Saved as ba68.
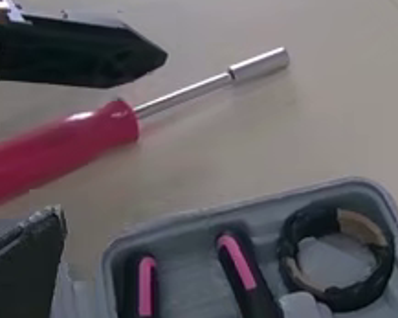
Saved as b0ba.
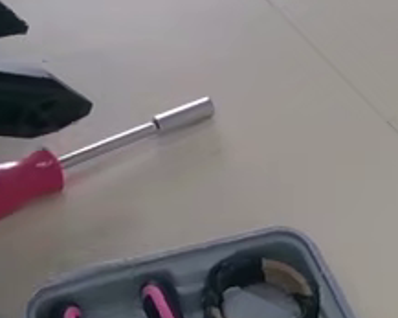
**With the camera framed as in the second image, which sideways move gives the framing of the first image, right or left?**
Left.

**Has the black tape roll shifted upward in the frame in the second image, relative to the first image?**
No.

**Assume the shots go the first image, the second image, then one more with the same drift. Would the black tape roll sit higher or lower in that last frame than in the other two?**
Lower.

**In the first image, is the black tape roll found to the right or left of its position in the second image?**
Right.

